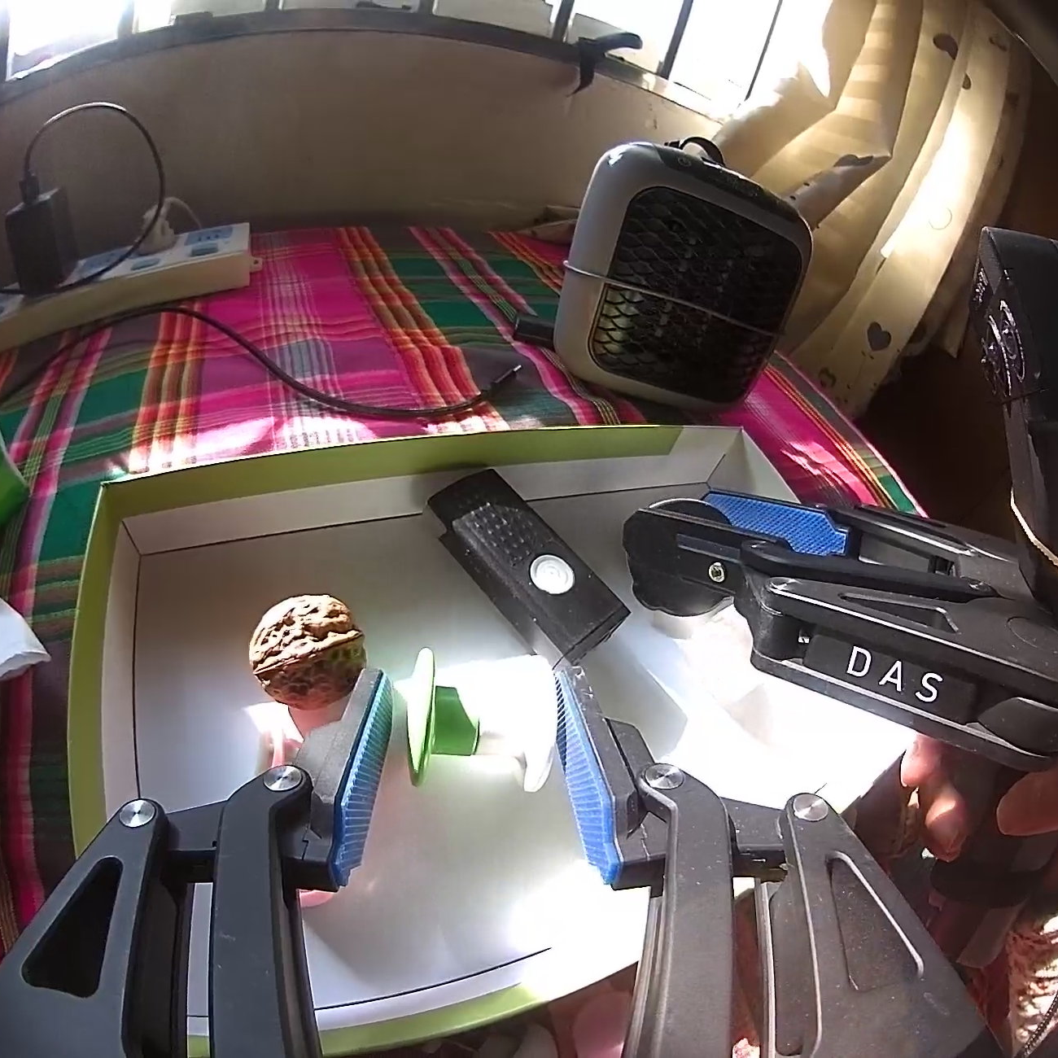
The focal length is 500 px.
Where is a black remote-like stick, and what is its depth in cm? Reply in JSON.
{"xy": [526, 561], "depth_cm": 14.1}
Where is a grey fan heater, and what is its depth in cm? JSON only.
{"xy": [682, 285], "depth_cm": 18.9}
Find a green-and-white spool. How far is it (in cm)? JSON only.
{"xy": [442, 724], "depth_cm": 10.2}
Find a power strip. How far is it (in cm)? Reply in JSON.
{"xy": [145, 268], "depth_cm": 22.6}
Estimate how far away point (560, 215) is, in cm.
42.5
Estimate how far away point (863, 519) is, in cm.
13.3
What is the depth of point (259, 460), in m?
0.132
